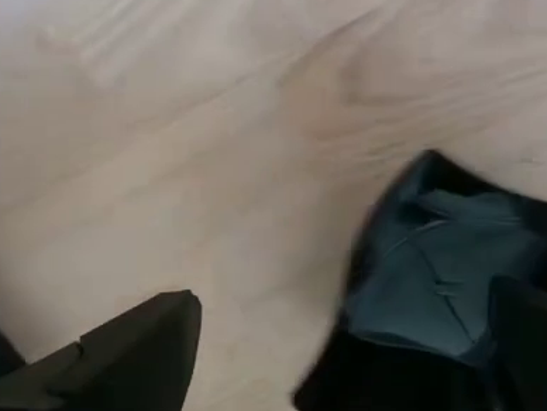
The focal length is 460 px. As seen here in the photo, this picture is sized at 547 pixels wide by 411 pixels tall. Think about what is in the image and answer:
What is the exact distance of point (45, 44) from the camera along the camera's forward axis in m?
0.15

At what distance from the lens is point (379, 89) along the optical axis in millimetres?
144

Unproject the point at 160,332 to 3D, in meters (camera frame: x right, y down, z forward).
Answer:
(-0.020, 0.023, 0.083)

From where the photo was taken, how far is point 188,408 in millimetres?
185

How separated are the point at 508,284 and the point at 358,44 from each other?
8.4cm

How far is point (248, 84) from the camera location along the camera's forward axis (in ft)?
0.48

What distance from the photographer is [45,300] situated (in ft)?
0.57

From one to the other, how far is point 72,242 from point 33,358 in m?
0.05

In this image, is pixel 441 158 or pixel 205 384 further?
pixel 205 384

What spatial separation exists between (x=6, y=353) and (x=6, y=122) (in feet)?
0.27

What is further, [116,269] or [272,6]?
[116,269]

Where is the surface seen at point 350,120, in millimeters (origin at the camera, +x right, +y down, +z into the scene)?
(25, -27, 148)

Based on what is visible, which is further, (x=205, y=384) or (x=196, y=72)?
(x=205, y=384)

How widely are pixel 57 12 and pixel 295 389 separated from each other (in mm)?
155

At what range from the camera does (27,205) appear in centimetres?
16.2

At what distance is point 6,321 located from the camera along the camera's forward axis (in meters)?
0.18

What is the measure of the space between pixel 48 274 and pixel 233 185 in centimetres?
7.7

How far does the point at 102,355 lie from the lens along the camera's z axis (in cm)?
7.1

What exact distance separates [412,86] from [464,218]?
4.5 centimetres

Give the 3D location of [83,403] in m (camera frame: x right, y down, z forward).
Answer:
(-0.025, 0.026, 0.061)

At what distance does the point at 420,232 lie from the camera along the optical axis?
5.27 inches
